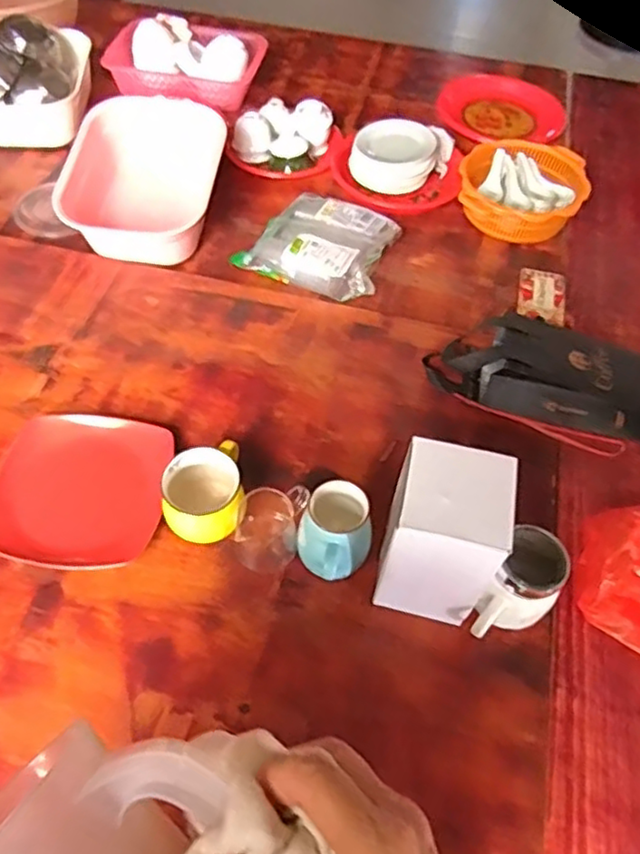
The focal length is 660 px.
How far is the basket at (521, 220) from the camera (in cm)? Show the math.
Edge pixels: (459, 192), (591, 192)
True size ~ 23.6 cm
Apparent size = 591 - 459 = 132 px
Depth = focal length * true size / apparent size = 660 * 23.6 / 132 = 118.0 cm
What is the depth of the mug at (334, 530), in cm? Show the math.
Edge pixels: (334, 480), (334, 581)
True size ~ 11.4 cm
Apparent size = 581 - 480 = 101 px
Depth = focal length * true size / apparent size = 660 * 11.4 / 101 = 74.5 cm
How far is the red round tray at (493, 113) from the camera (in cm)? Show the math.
Edge pixels: (435, 108), (565, 111)
True size ~ 27.3 cm
Apparent size = sqrt((565 - 435)**2 + (111 - 108)**2) = 130 px
Depth = focal length * true size / apparent size = 660 * 27.3 / 130 = 138.6 cm
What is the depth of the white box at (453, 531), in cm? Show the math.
Edge pixels: (470, 447), (432, 620)
True size ~ 18.7 cm
Apparent size = sqrt((470 - 432)**2 + (620 - 447)**2) = 177 px
Depth = focal length * true size / apparent size = 660 * 18.7 / 177 = 69.7 cm
